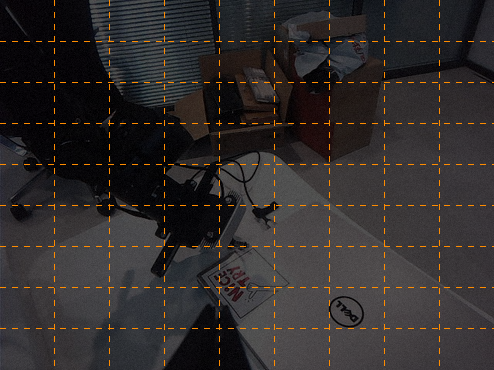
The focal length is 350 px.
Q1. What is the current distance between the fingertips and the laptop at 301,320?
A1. ~13.6 inches

